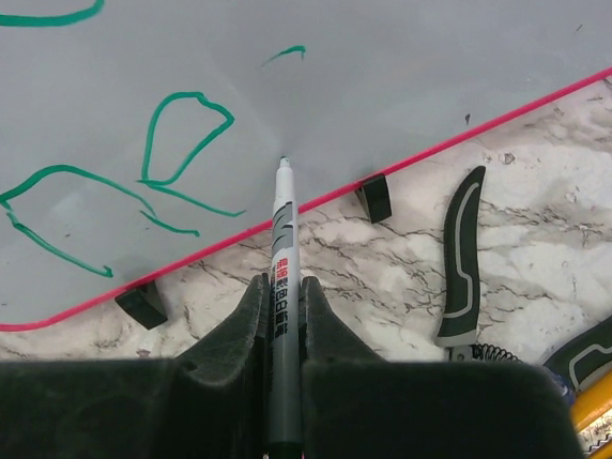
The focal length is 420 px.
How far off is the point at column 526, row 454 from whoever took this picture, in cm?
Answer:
approximately 3.0 centimeters
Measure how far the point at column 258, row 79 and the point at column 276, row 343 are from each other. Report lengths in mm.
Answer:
approximately 99 millimeters
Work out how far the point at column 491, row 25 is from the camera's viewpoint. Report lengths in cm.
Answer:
approximately 17.5 centimeters
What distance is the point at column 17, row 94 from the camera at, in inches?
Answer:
approximately 5.2 inches
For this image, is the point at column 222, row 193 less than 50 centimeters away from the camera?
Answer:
yes
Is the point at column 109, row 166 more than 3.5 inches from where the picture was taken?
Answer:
yes
